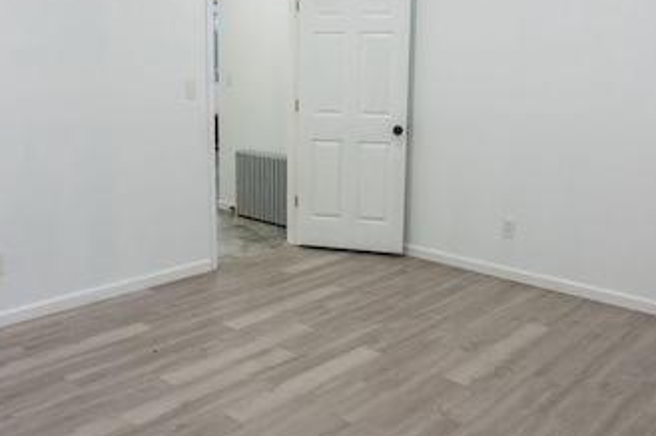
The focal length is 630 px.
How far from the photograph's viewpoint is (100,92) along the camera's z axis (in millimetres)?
3704

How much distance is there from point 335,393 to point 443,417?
18.9 inches

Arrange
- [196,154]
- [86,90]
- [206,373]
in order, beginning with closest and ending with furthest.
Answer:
[206,373]
[86,90]
[196,154]

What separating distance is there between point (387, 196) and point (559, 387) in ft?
7.22

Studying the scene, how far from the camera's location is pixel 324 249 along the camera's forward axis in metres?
5.18

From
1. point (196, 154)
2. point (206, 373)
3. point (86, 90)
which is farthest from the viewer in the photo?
point (196, 154)

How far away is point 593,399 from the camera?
294 cm

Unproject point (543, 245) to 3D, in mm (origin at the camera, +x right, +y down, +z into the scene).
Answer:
(1442, 178, 4345)

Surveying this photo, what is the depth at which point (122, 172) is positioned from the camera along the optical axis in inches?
154

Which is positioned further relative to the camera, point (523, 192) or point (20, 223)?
point (523, 192)

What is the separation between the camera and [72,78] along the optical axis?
3.56 m

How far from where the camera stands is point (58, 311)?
373cm

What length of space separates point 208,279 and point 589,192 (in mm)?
2572

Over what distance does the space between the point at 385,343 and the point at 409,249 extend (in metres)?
1.70

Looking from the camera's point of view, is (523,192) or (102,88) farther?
(523,192)

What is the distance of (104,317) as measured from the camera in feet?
12.1

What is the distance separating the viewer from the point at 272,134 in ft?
19.3

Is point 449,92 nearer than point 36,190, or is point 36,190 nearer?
point 36,190

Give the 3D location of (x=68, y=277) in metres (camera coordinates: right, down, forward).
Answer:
(-1.55, 0.35, 3.76)

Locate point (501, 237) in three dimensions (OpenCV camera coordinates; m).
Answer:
(1.21, 0.13, 4.53)

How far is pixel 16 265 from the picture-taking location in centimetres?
351

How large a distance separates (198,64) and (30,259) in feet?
5.35

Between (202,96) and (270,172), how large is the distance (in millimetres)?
1637
